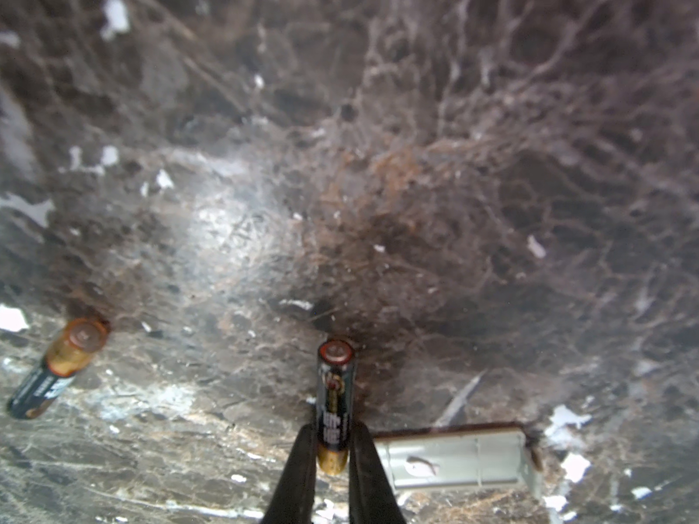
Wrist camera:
[request] How far does point (475, 402) lie from the point of view of this shot (centimetres)?
[reply] It's 9.1 cm away.
[request] How far does point (414, 390) lie from the point of view of this shot (centimetres)?
[reply] It's 8.9 cm away.
[request] How far does the grey-white battery cover @ (455, 457) lie from the point of view of this shot (centimetres)?
[reply] It's 10.0 cm away.
[request] How far does point (304, 122) lie from the point of view of this shot (centimetres)?
[reply] It's 5.9 cm away.
